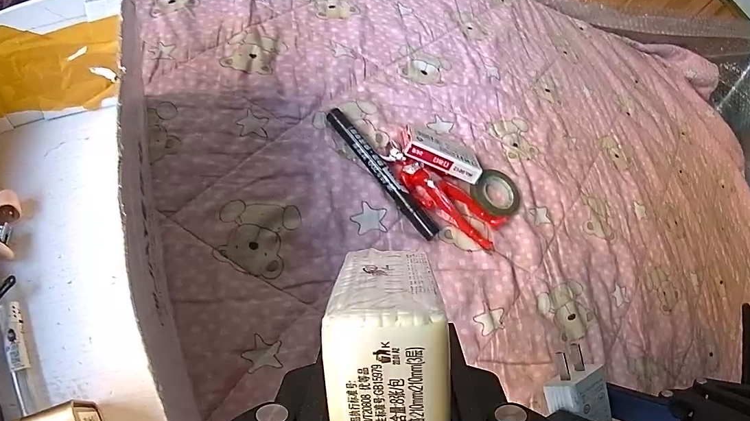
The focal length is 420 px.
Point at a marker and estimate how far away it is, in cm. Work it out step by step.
Pixel: (334, 118)
Edge pixels: (329, 110), (434, 236)
Apparent size = sqrt((434 - 329)^2 + (236 - 110)^2) = 164 px
True size: about 14.0 cm
Depth = focal length * true size / apparent size = 420 * 14.0 / 164 = 35.9 cm
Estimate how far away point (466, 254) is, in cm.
34.8
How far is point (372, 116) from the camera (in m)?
0.371
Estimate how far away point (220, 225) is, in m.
0.286
